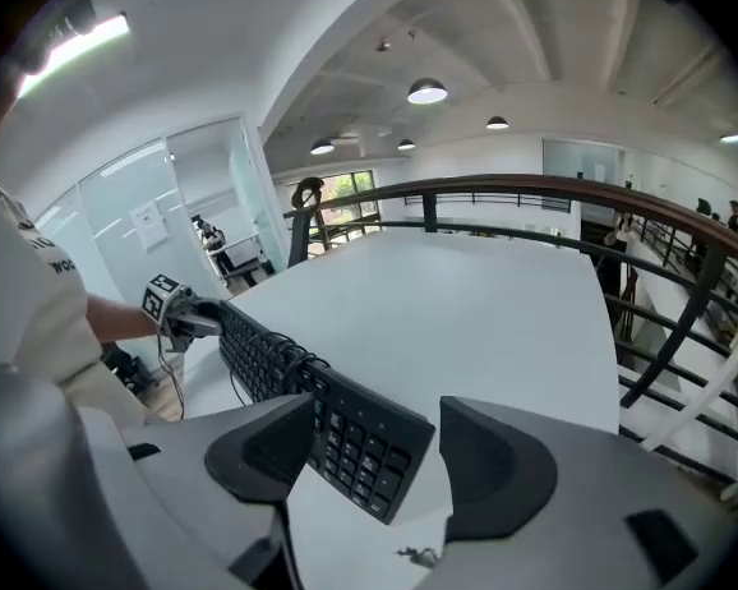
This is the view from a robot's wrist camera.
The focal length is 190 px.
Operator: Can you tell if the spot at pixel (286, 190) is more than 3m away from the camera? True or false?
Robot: True.
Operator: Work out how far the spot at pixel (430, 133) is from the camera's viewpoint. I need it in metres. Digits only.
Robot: 4.61
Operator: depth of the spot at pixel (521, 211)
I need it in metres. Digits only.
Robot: 4.34
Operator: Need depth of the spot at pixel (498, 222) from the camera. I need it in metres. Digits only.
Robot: 4.76
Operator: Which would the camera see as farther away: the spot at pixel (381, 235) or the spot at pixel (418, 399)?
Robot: spot at pixel (381, 235)
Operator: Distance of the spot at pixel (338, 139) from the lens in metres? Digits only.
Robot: 3.85
